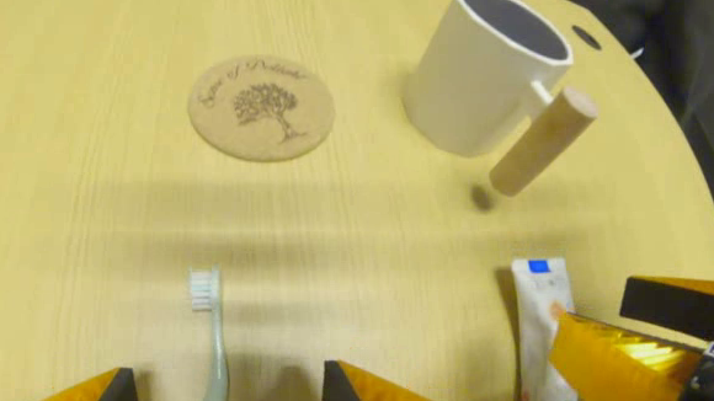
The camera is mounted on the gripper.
Looking at this photo, is pixel x=65, y=282 farther from the camera than pixel x=83, y=51? (Y/N) N
Please estimate how far pixel x=252, y=201 lies from pixel x=490, y=162. Roughly is fine. 15 centimetres
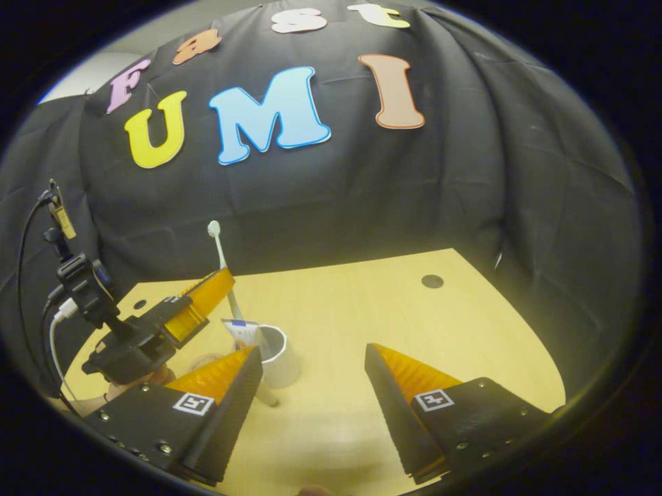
Looking at this photo, is pixel x=212, y=169 farther from the camera than pixel x=176, y=357? (Y/N) Y
Please estimate how far pixel x=459, y=262 lies from pixel x=319, y=260. Roughly is fine. 43 centimetres
